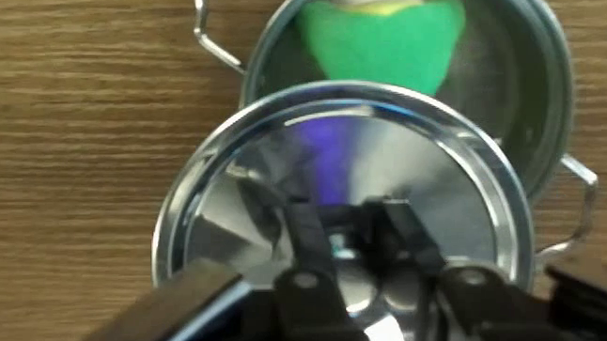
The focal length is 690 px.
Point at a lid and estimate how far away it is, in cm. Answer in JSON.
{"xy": [350, 141], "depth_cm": 17.7}
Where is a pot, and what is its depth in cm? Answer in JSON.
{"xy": [505, 80], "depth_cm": 21.2}
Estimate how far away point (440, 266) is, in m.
0.135
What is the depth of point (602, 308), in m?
0.116
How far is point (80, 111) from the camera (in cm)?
24.3
